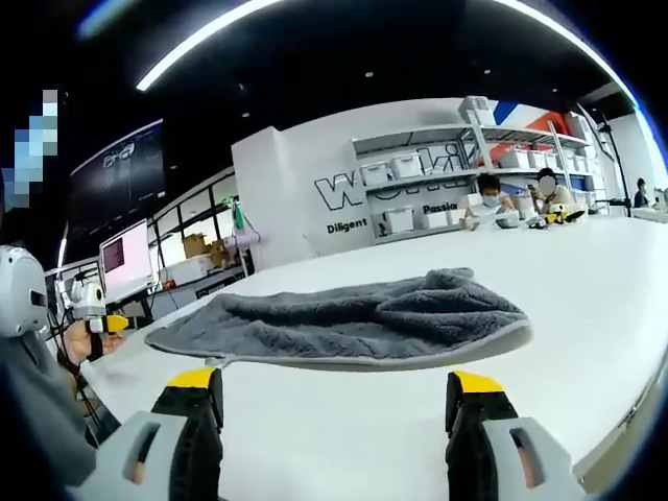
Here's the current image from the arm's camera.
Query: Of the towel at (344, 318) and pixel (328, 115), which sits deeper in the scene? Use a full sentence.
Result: Ranking the towel at (344, 318) and pixel (328, 115) by depth, the farther comes out as pixel (328, 115).
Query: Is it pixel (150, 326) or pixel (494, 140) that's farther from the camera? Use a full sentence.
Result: Comparing how far pixel (150, 326) and pixel (494, 140) are from the camera, the farther is pixel (494, 140).
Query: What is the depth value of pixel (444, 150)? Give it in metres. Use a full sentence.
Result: Along the camera's viewing axis, pixel (444, 150) is 2.38m out.
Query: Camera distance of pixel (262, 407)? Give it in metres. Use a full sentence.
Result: The distance between the lens and pixel (262, 407) is 0.15m.
